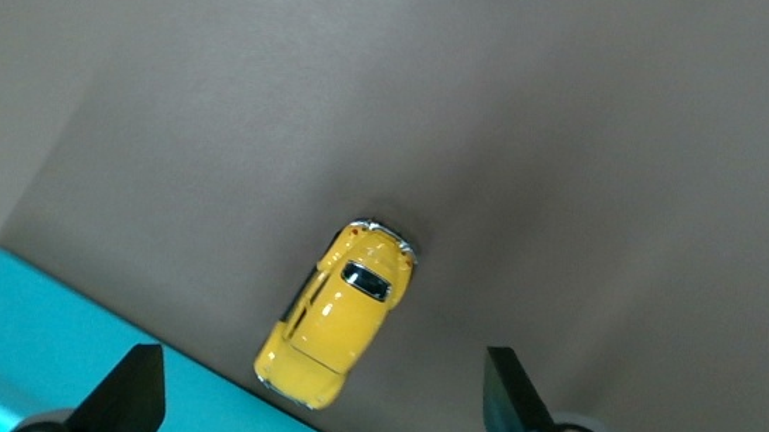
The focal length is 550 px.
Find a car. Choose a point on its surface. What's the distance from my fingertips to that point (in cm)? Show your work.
Where the fingertips would meet: pixel (326, 360), depth ≈ 16.4 cm
Car: pixel (335, 313), depth ≈ 26.8 cm
Forward = object depth - fingertip depth = 26.8 - 16.4 = 10.4 cm
Right of the fingertips ≈ -0.2 cm
Down from the fingertips ≈ 1.6 cm
Straight-line distance = √(forward² + right² + down²) = √(10.4² + (-0.2)² + 1.6²) = 10.5 cm
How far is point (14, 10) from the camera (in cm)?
28.0
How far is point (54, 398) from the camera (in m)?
0.22
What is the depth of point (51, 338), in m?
0.26
